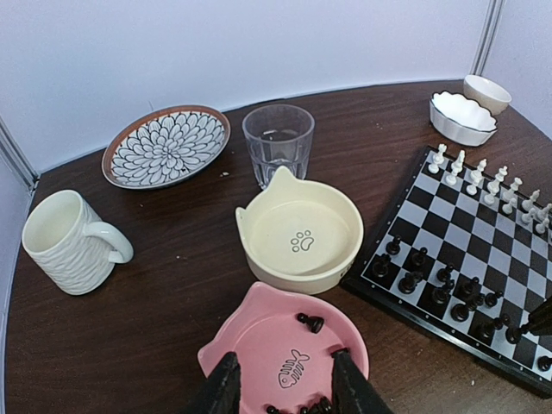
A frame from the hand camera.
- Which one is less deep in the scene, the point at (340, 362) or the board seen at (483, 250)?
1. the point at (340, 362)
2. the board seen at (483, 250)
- 1.
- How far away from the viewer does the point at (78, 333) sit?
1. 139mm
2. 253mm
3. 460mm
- 2.
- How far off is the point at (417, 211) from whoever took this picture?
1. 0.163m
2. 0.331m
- 2.
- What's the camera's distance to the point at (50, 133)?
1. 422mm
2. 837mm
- 1.
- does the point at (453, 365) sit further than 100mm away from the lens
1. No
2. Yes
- 2.
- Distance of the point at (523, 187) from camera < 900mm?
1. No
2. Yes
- 2.
